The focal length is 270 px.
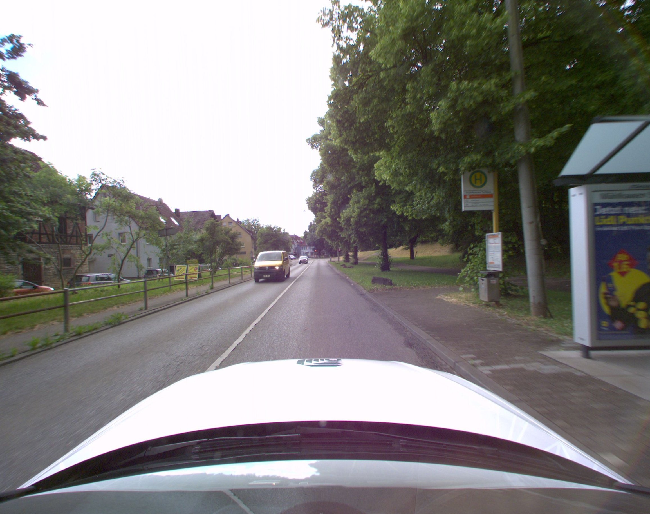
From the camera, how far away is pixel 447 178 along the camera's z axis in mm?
6680

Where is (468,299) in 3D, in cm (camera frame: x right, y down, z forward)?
(396, 116, 776)

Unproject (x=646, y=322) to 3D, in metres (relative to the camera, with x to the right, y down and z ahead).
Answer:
(4.06, 0.81, 3.62)

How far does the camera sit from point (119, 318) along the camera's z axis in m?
6.53

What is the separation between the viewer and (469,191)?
670 cm

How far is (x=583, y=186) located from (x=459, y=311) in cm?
379

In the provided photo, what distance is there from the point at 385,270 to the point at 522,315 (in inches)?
567

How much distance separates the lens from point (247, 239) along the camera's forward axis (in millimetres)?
69034

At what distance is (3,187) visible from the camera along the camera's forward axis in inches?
291

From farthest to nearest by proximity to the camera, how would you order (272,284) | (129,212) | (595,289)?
(272,284) > (129,212) > (595,289)

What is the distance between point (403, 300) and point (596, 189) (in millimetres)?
5496

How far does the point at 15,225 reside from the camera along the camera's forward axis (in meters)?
6.45

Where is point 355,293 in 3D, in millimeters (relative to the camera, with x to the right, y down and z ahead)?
(1190, 1434, 10883)

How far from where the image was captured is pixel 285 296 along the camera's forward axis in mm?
10374

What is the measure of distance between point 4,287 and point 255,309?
36.6 ft

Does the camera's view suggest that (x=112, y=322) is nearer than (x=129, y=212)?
Yes

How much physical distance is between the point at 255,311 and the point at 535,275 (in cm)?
655

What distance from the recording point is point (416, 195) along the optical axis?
9711 mm

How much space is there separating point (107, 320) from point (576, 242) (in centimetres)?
940

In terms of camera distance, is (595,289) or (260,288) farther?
(260,288)

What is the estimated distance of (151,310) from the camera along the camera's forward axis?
7974mm

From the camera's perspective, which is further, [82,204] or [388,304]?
[82,204]

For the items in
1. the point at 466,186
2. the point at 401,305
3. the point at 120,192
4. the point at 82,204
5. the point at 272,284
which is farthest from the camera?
the point at 272,284
